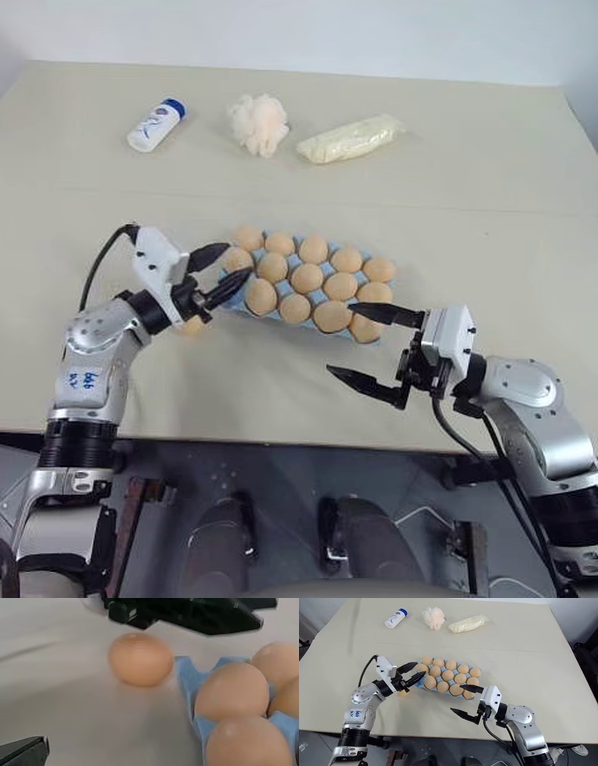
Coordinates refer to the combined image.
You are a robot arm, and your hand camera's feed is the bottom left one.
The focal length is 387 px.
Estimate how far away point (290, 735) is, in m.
0.22
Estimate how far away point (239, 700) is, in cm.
22.2
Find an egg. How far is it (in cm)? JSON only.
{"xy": [140, 659], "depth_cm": 28.9}
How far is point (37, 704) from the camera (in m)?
0.27
